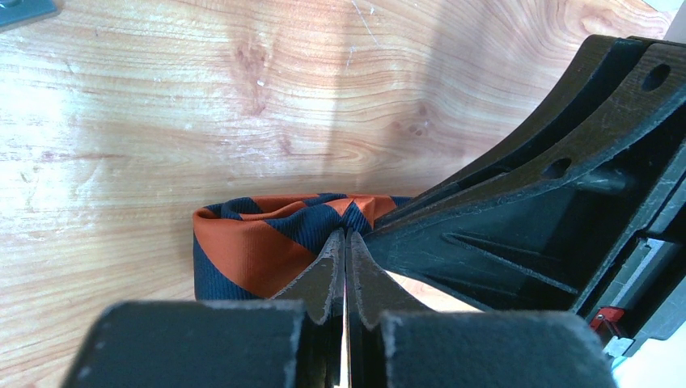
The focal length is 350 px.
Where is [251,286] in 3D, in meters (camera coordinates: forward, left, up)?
(0.126, 0.035, -0.032)

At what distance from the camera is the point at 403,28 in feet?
0.529

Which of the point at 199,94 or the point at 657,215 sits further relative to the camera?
the point at 199,94

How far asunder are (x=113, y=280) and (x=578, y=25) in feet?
1.015

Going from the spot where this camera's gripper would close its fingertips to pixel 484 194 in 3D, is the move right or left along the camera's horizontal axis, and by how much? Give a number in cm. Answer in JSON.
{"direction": "right", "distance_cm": 4.8}

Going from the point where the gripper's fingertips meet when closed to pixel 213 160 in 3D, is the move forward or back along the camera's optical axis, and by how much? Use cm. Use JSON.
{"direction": "back", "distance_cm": 1.8}

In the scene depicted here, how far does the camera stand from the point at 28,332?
11.4 cm

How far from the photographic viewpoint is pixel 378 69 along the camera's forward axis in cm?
16.0

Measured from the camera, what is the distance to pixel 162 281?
13.3 centimetres

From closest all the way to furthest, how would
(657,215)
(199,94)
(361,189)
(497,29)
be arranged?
(657,215) → (199,94) → (361,189) → (497,29)

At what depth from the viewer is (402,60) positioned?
0.166m

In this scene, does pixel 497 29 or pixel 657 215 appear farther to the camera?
pixel 497 29

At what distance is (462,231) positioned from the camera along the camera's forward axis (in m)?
0.129

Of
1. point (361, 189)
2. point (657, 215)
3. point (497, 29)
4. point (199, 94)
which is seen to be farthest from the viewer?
point (497, 29)

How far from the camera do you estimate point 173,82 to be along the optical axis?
116 mm

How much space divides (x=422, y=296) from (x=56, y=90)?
0.210 meters

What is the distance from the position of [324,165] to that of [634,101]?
11.1cm

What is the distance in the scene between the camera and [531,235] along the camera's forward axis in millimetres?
125

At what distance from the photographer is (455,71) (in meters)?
0.188

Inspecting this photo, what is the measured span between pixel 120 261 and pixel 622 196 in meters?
0.167

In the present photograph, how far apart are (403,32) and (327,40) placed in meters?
0.041

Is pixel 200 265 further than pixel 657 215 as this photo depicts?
Yes

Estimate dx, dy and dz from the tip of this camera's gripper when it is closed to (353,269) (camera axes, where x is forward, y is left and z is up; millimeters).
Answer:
(-50, -2, -3)

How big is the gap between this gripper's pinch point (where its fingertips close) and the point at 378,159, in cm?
4.7

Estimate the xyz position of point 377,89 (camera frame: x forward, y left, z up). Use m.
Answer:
(0.163, -0.013, 0.050)

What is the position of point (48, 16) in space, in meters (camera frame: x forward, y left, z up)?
(0.095, 0.083, 0.050)

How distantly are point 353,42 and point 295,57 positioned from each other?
2.8cm
